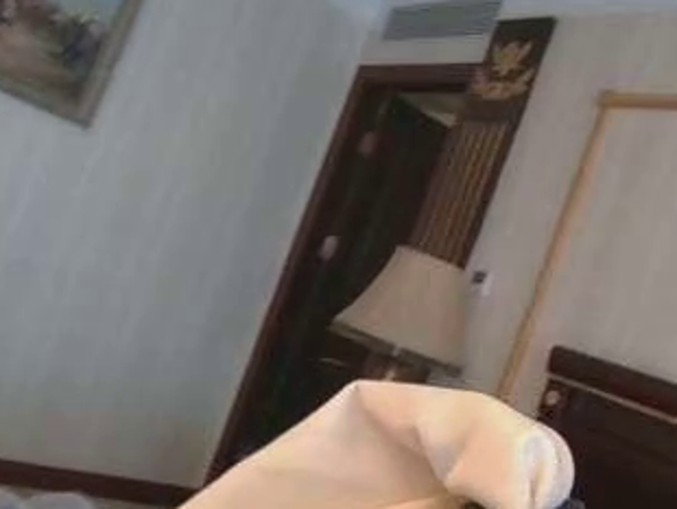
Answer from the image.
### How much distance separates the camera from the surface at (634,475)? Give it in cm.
203.6 cm

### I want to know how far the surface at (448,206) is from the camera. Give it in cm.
301.6 cm

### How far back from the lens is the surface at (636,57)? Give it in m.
2.546 m

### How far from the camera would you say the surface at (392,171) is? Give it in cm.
381.8 cm

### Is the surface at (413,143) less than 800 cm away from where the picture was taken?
Yep

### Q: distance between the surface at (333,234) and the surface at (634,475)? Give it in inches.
79.0 in

